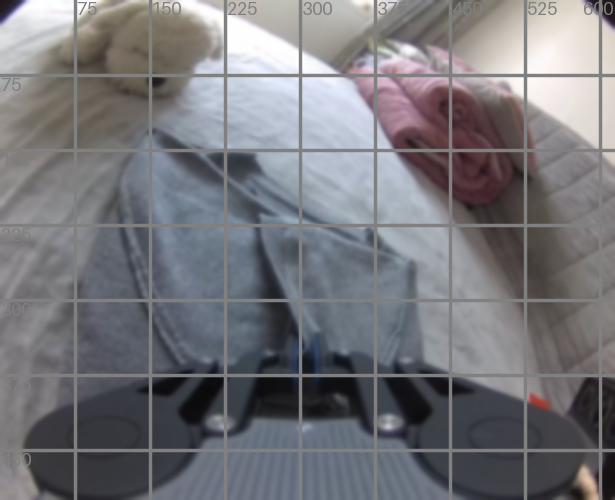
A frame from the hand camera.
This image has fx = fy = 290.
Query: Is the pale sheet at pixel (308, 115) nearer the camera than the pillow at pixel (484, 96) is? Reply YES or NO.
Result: YES
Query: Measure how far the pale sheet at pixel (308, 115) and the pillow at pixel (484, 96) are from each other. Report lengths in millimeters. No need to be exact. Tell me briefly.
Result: Looks like 664 mm.
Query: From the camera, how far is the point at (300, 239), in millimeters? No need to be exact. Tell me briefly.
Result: Estimated at 240 mm.
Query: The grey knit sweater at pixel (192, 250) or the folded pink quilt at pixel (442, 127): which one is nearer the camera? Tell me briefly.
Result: Closer: the grey knit sweater
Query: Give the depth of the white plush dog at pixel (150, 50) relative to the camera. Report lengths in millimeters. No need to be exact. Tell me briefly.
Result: Somewhere near 208 mm.
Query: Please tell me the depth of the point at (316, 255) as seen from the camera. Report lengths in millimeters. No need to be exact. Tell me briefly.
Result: 244 mm.
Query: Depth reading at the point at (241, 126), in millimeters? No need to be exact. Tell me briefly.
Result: Estimated at 322 mm.
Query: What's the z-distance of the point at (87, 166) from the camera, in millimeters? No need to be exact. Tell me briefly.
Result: Somewhere near 163 mm.
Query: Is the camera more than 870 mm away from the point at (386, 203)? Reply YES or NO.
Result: NO
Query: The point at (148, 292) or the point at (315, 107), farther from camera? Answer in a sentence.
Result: My answer is the point at (315, 107).
